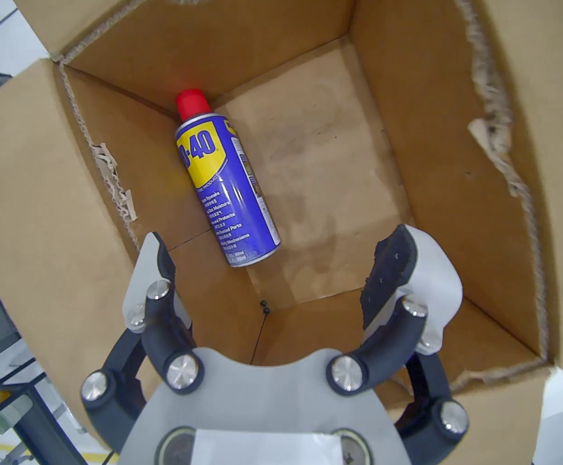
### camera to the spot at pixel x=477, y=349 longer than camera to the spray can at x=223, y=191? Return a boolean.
False

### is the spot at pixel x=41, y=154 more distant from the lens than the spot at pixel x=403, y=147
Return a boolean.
False

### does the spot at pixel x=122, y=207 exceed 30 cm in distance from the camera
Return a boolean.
False

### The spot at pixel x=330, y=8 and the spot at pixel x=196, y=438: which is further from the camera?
The spot at pixel x=330, y=8

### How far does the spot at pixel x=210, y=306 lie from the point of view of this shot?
Approx. 20.6 cm

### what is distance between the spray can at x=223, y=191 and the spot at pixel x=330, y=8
Approx. 19.4 cm

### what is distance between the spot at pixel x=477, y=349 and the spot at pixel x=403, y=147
Approx. 18.3 cm

